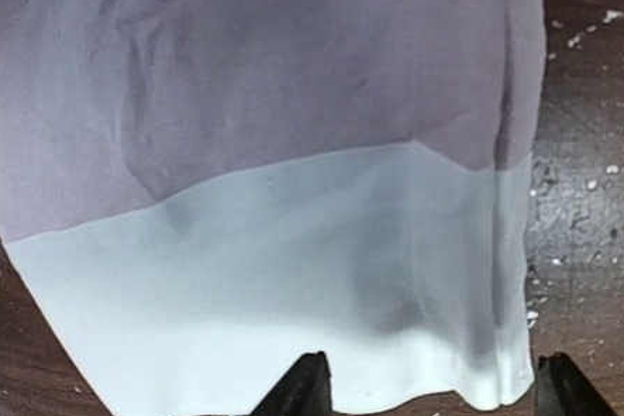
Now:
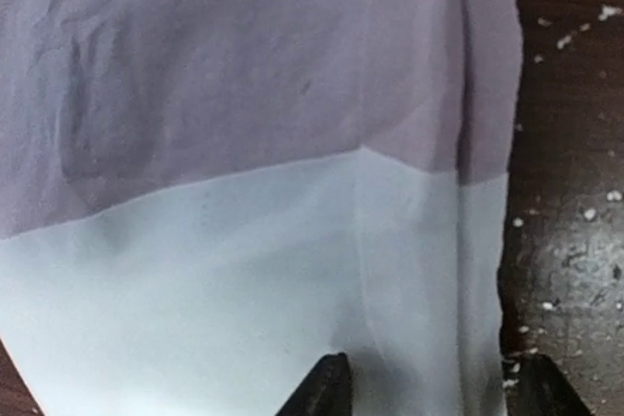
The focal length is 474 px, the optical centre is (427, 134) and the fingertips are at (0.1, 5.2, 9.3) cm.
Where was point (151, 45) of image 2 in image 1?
[212, 45]
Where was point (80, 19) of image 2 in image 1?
[137, 19]
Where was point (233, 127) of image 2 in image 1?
[293, 118]
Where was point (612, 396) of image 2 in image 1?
[608, 338]
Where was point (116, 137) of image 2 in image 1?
[179, 131]
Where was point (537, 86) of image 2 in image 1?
[550, 79]
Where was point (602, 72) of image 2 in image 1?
[604, 66]
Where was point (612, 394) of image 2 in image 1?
[608, 335]
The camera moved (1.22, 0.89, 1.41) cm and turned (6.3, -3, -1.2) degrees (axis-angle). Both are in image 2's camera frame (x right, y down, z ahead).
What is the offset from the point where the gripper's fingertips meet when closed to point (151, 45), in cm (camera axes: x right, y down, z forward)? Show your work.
In image 1: (212, 45)
Lens distortion: too large to triangulate
Estimated depth ≈ 8.6 cm
Right of the camera ≈ -5.7 cm
Down from the camera ≈ -1.8 cm
From the fingertips = (right, down, depth) − fingertips = (-5.7, -1.8, 8.6) − (0.1, 5.2, 9.3) = (-5.8, -7.0, -0.7) cm
Is that point where the fingertips would close? no
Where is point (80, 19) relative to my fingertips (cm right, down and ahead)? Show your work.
In image 1: (137, 19)
Lens distortion: too large to triangulate
Estimated depth ≈ 8.5 cm
Right of the camera ≈ -7.8 cm
Down from the camera ≈ -2.6 cm
From the fingertips = (right, down, depth) − fingertips = (-7.8, -2.6, 8.5) − (0.1, 5.2, 9.3) = (-7.9, -7.8, -0.8) cm
Is that point where the fingertips would close? no
